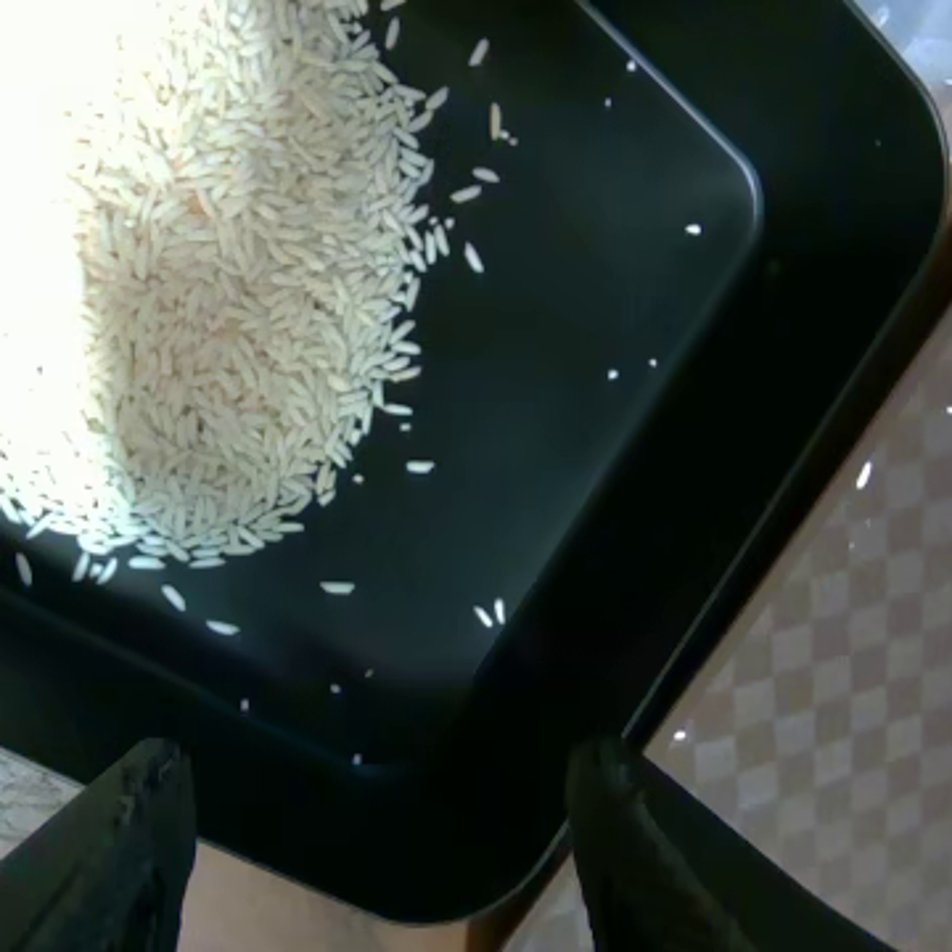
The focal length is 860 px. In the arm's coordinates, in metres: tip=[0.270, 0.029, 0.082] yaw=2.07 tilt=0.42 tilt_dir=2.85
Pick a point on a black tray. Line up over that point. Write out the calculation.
Black tray: at (593, 514)
Going straight down, the gripper lands at: (236, 570)
Offset right in the image ≈ 0.083 m
Offset up in the image ≈ 0.008 m
Image right, in the arm's axes = (cos(yaw), sin(yaw)) = (cos(2.07), sin(2.07)) = (-0.479, 0.878)
Image up, in the arm's axes = (-sin(yaw), cos(yaw)) = (-0.878, -0.479)
Move = offset right × image right + offset up × image up = 0.083 × (-0.479, 0.878) + 0.008 × (-0.878, -0.479) = (-0.047, 0.069) m
Target = tip + move = (0.270, 0.029) + (-0.047, 0.069) = (0.223, 0.098) m
Distance to move = √((-0.047)² + 0.069²) = 0.083 m
Lined up before the move (within 0.02 m)? 0.083 ≥ 0.02, so no
